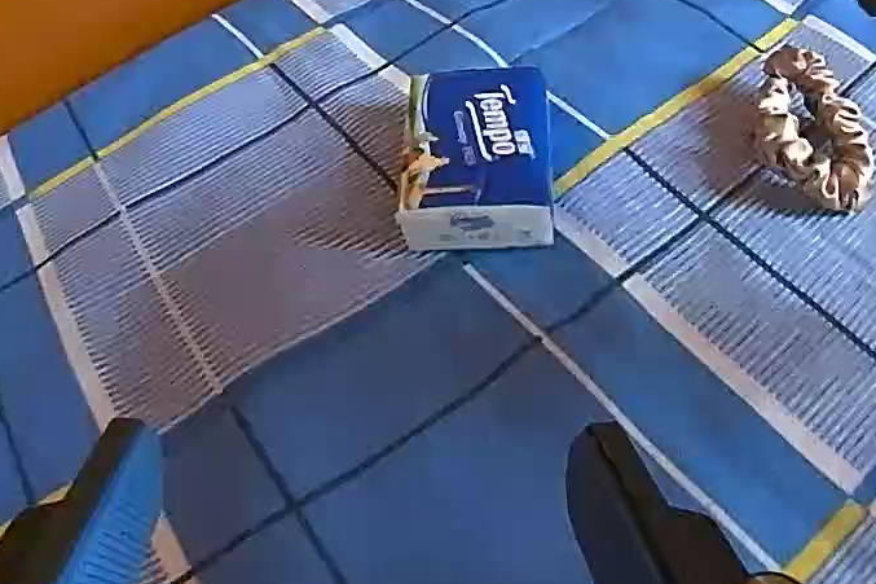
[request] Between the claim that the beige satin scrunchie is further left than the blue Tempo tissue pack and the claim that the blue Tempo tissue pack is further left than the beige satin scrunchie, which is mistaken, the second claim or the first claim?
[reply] the first claim
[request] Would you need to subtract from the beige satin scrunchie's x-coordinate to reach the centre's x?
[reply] yes
